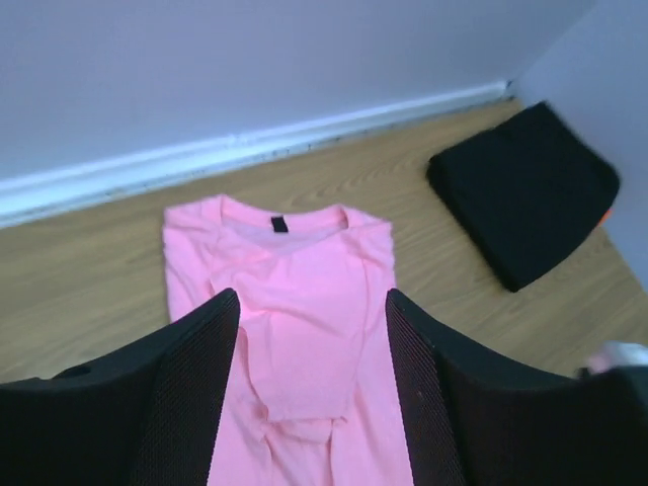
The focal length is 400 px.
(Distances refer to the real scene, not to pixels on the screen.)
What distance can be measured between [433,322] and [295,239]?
0.36 m

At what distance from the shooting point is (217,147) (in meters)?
0.47

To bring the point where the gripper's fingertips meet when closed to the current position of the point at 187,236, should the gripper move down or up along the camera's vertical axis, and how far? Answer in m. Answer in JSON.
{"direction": "up", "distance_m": 0.029}

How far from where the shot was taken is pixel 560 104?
690mm

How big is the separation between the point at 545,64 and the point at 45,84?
0.75 m

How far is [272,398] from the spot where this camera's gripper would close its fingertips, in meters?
0.28

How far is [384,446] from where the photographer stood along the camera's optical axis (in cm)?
40.7

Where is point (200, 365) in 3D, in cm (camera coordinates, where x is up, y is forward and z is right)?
(-3.0, 10.3, -3.3)

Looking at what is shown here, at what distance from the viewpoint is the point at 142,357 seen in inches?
3.24

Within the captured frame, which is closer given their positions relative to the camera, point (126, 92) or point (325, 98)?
point (126, 92)

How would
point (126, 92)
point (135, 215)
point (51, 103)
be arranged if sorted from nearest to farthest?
1. point (51, 103)
2. point (126, 92)
3. point (135, 215)

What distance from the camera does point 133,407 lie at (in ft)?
0.22

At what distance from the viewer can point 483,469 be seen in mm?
62

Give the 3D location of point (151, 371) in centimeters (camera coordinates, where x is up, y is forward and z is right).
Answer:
(-2.3, 7.6, -3.4)

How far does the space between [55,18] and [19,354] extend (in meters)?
0.27

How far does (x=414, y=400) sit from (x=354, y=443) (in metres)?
0.34

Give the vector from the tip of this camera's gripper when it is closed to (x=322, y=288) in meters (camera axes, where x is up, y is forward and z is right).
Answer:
(-0.028, 0.296, 0.001)

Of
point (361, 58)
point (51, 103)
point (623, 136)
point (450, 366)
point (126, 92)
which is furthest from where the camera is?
point (623, 136)

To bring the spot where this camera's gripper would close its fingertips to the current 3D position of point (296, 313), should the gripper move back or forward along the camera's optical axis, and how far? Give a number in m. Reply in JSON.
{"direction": "forward", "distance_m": 0.275}

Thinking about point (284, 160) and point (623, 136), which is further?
point (623, 136)

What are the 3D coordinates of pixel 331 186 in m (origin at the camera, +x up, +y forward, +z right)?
(0.078, 0.500, 0.006)

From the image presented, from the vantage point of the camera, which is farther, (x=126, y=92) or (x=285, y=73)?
(x=285, y=73)

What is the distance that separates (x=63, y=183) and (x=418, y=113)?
0.49m

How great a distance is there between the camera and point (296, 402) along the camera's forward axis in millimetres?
393

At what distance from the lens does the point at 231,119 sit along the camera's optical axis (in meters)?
0.46

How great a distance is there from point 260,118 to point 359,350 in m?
0.30

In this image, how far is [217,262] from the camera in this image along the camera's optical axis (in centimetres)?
41.5
